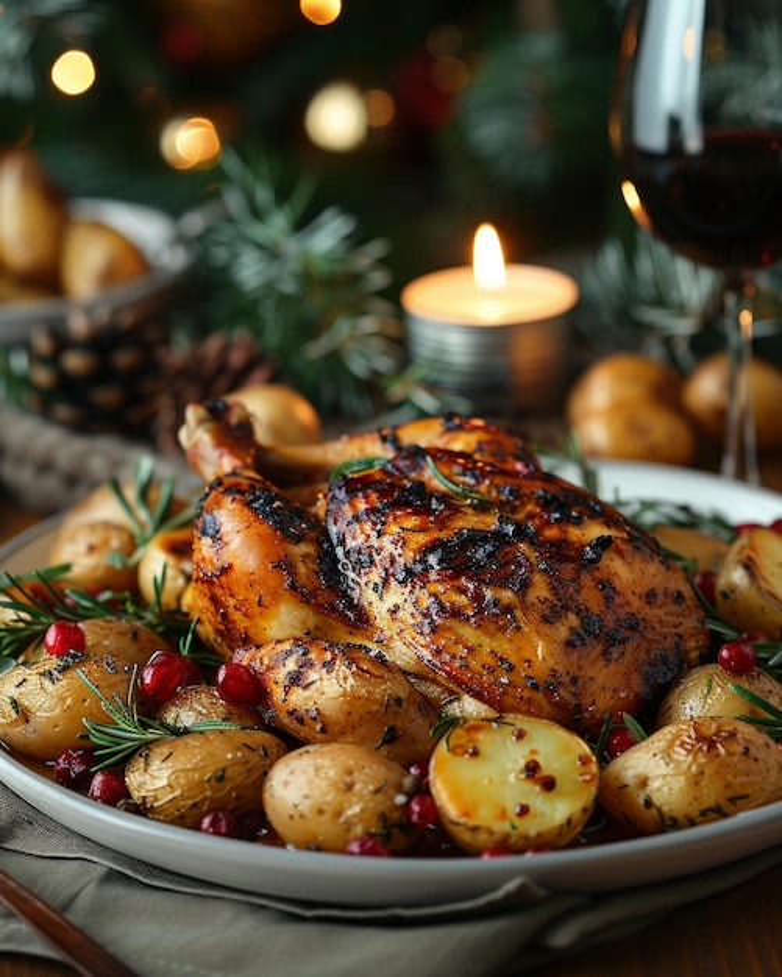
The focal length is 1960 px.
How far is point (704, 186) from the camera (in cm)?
74.7
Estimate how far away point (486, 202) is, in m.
1.204
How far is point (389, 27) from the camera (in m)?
1.210
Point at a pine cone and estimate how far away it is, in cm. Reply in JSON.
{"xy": [97, 372], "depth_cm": 87.8}
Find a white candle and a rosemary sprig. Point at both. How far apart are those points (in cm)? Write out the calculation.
White candle: pixel (490, 294), depth ≈ 90.2 cm
Rosemary sprig: pixel (131, 728), depth ≈ 58.8 cm
Gap across the image ≈ 20.3 cm
Depth gap = 90.2 - 58.8 = 31.4 cm
Total distance = sqrt(gap across the image^2 + depth gap^2) = sqrt(20.3^2 + 31.4^2) = 37.4 cm
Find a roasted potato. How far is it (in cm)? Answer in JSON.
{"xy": [341, 696], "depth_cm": 57.4}
